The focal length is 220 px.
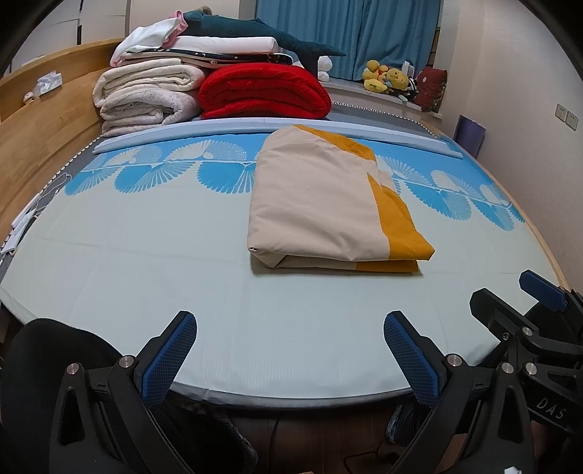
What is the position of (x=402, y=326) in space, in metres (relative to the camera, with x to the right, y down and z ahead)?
(0.053, 0.037, 0.093)

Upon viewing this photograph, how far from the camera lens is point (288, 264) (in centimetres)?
34.4

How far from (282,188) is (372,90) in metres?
1.310

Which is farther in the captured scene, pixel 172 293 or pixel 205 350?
pixel 172 293

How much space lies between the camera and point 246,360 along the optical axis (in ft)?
0.817

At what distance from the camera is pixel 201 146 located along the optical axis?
647 mm

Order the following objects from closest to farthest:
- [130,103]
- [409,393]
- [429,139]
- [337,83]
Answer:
[409,393] → [130,103] → [429,139] → [337,83]

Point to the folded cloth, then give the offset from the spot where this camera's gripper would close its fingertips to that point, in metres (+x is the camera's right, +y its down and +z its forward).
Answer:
(320, 197), offset (0.050, -0.118, 0.232)

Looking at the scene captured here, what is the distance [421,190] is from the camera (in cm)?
57.2

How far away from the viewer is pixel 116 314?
0.845 ft

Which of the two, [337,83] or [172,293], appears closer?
[172,293]

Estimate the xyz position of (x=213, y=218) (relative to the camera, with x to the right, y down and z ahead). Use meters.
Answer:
(-0.147, -0.056, 0.414)

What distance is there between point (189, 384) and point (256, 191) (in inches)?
12.41

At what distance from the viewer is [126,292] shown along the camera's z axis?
286 millimetres

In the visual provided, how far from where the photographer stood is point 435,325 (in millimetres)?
290

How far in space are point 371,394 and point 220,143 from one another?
0.762 metres

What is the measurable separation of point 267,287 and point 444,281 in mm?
325

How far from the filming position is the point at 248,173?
53.7 cm

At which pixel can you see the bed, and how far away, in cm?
[145, 255], 33.9 cm
